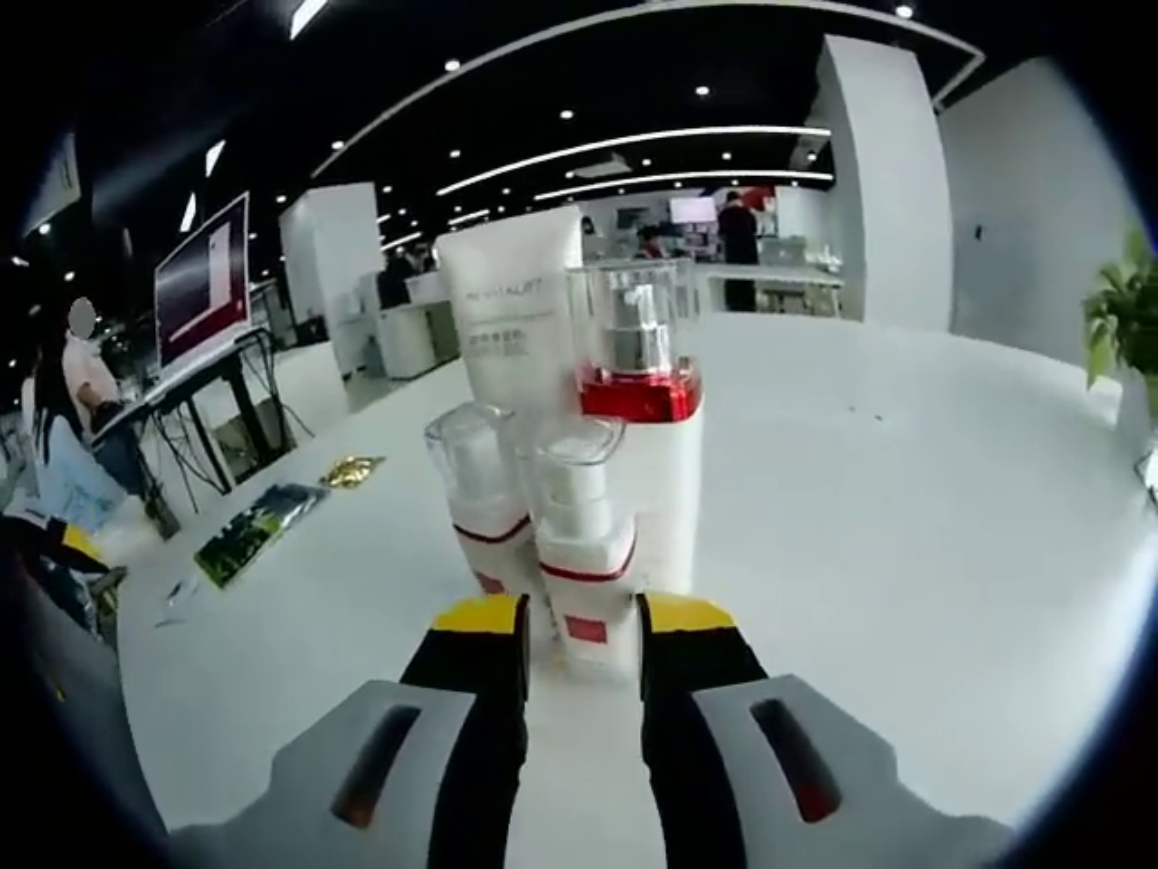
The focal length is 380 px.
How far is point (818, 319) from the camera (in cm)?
77.3
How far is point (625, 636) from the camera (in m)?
0.123
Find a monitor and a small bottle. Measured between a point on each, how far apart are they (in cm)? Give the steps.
Monitor: at (690, 209), depth ≈ 432.9 cm
Small bottle: at (585, 538), depth ≈ 10.6 cm
Gap across the image ≈ 325.8 cm
Depth gap = 432.9 − 10.6 = 422.3 cm
Distance = √(gap across the image² + depth gap²) = √(325.8² + 422.3²) = 533.4 cm
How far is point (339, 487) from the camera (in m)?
0.334
